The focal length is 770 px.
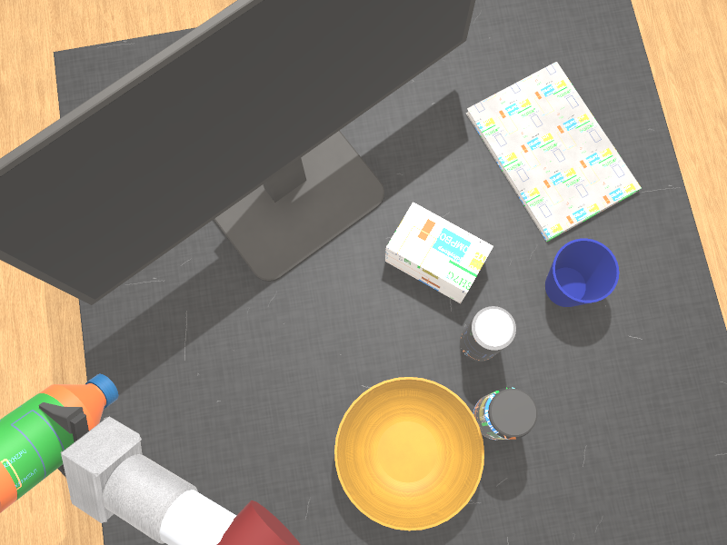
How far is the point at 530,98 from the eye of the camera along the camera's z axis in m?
1.10

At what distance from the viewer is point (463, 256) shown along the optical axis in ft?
3.24

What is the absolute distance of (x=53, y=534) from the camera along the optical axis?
170.8cm

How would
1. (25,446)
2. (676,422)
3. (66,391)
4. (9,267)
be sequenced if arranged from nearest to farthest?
1. (25,446)
2. (66,391)
3. (676,422)
4. (9,267)

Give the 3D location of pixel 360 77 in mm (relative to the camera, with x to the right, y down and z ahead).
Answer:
(-4, -225, 884)

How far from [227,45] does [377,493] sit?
0.59m

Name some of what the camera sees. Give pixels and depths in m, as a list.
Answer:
- can [488, 333]: 0.910 m
- bowl [409, 453]: 1.008 m

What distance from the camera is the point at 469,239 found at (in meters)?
0.99

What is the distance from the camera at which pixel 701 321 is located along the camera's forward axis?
1.04m

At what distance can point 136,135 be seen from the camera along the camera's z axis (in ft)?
2.22

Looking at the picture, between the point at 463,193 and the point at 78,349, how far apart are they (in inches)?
43.89

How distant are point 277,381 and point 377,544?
247 millimetres

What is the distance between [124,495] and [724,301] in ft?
5.22

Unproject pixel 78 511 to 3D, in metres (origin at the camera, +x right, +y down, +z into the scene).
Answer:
(-0.638, 0.536, 1.718)

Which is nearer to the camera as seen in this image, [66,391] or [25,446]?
[25,446]

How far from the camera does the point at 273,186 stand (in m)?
1.02

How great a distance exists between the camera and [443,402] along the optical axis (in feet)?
3.26
